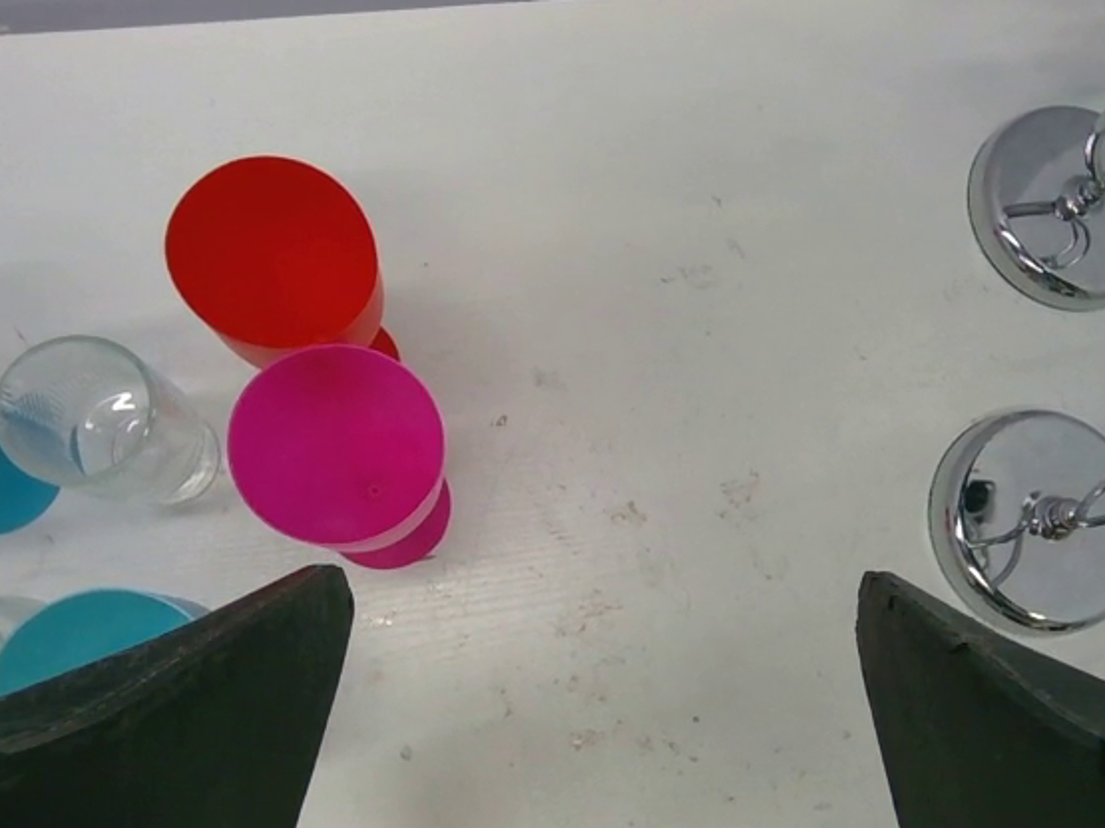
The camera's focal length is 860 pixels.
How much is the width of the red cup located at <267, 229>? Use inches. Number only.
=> 3.1
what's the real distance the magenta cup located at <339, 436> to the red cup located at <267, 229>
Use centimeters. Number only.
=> 9.2
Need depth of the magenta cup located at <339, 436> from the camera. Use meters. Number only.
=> 0.344
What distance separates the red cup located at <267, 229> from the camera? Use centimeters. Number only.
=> 35.1
